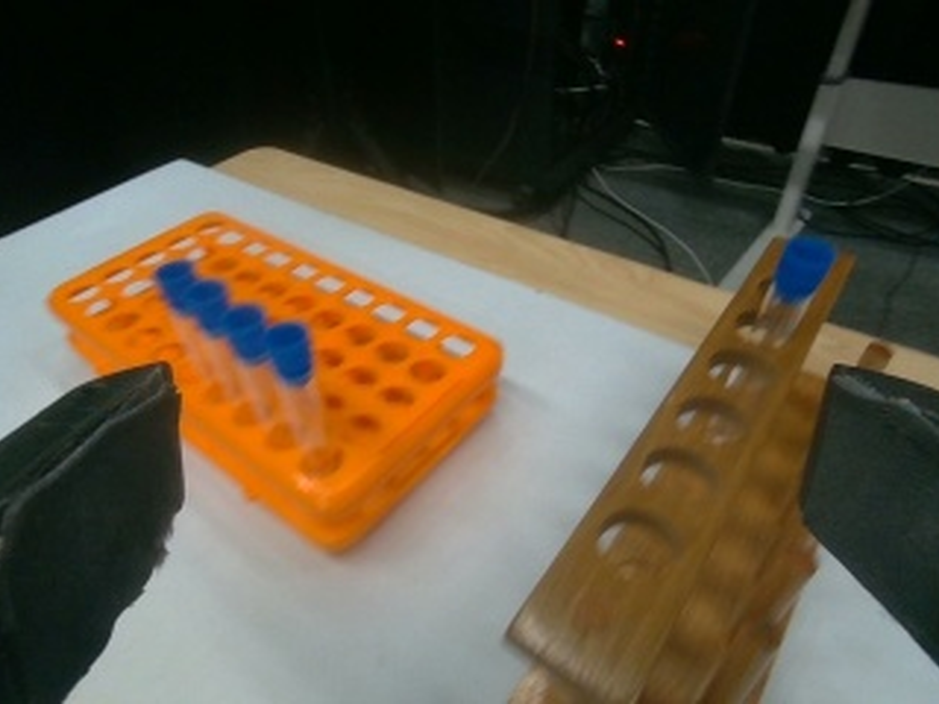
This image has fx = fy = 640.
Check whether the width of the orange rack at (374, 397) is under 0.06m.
No.
